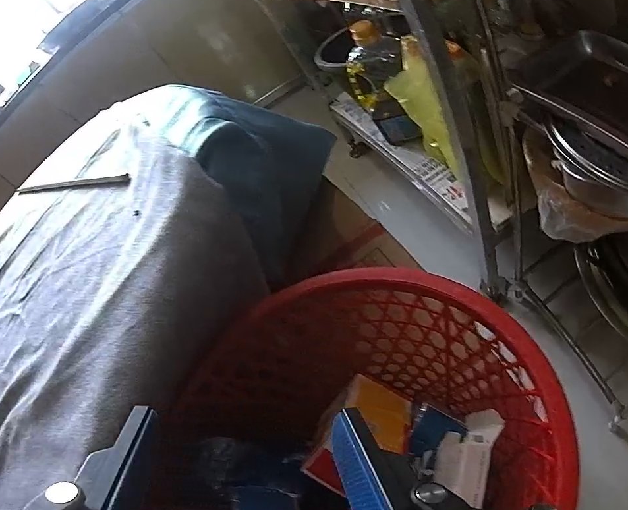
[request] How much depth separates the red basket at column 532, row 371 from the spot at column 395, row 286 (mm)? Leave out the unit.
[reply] 67
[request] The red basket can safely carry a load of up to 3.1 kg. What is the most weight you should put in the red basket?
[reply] The red basket should carry no more than 3.1 kg.
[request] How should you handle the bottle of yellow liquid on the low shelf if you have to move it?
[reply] Grip it firmly around the body without squeezing hard, and keep it upright so nothing leaks out.
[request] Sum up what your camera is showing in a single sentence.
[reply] My camera shows a red basket with small boxes inside, next to a fabric-covered object and metal racks stocked with kitchen items.
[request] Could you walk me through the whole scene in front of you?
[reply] I'm looking down at a red plastic basket with holes in its sides, holding a few small boxes and other packaging. To the left is something large draped in grey and teal fabric, with a thin stick lying on top. On the right, metal racks hold a bottle of yellow liquid, a yellow-green bag, and metal pans and trays on a pale tiled floor.
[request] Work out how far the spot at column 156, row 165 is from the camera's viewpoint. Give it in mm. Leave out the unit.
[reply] 296
